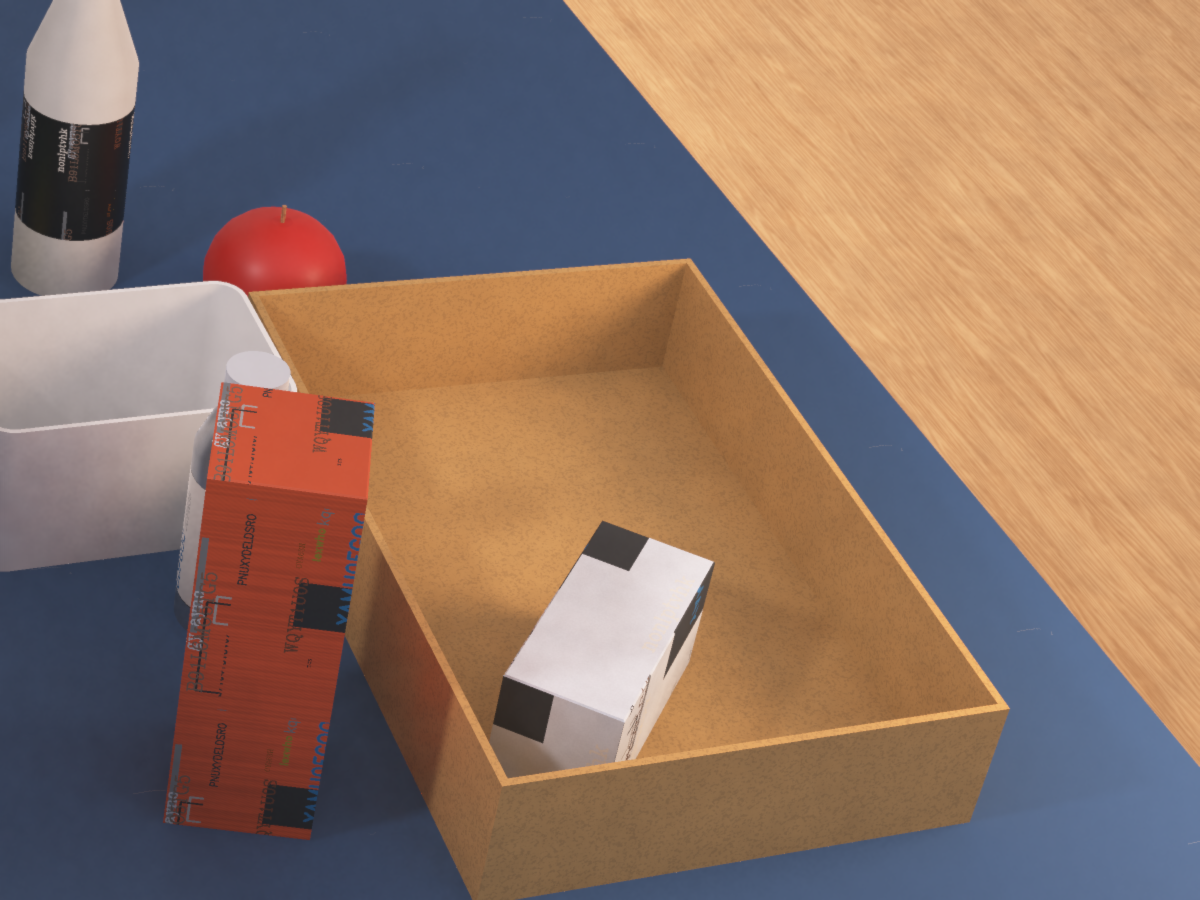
* **the box at pixel (x=268, y=609) grip opening:** 0.07 m
* **distance from camera to the box at pixel (x=268, y=609):** 1.25 m
